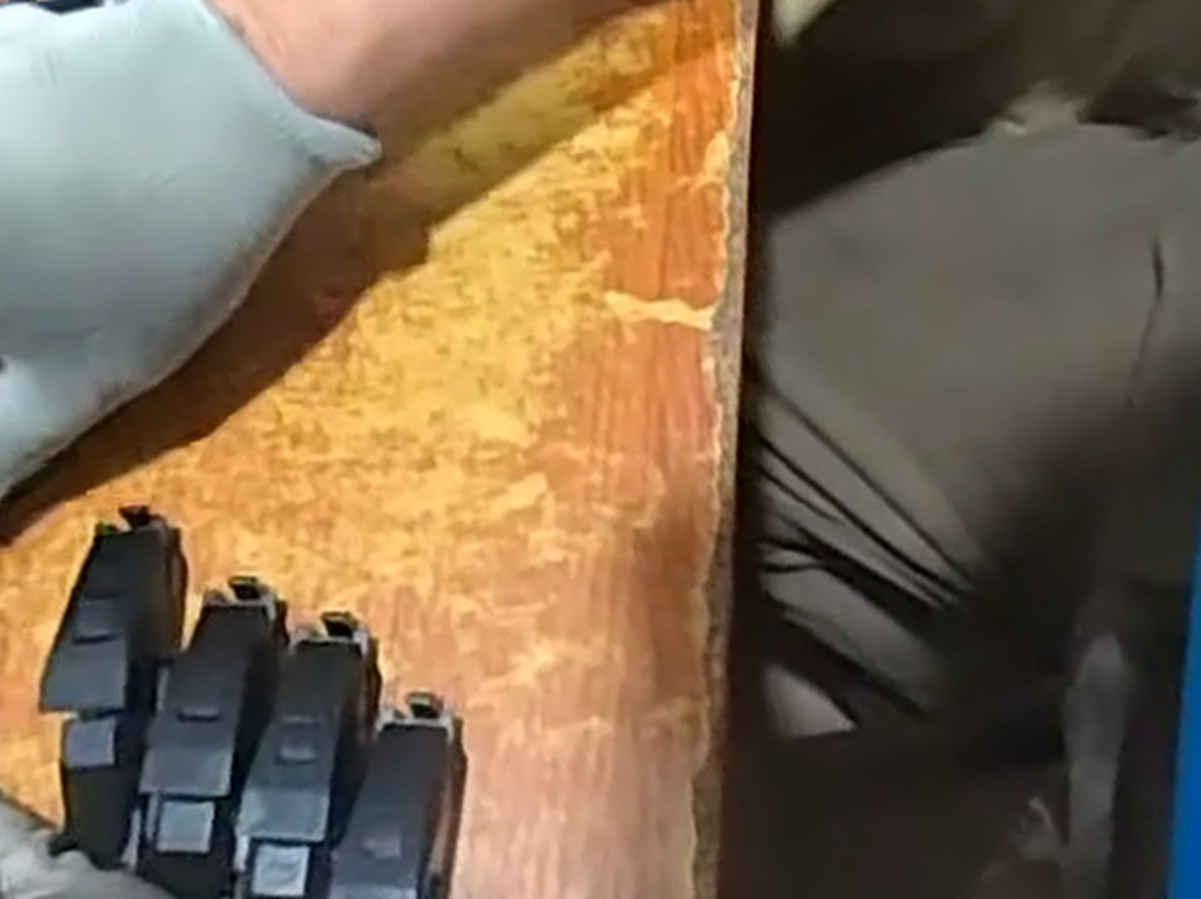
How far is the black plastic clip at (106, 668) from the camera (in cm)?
31.2
